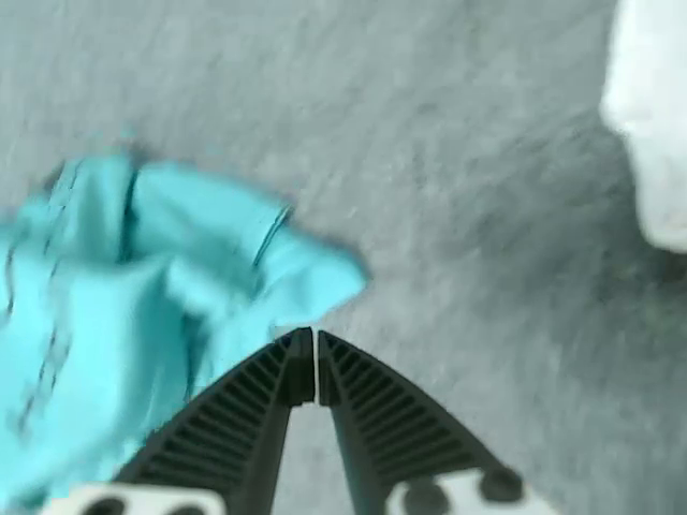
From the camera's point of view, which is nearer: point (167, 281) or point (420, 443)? point (420, 443)
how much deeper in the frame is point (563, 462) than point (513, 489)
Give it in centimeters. 9.8
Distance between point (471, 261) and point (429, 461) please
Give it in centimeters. 10.2
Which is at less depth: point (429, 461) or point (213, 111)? point (429, 461)
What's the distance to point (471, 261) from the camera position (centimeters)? 17.7
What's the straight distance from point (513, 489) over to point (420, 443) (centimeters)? 1.9
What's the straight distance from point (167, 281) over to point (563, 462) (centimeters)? 16.0
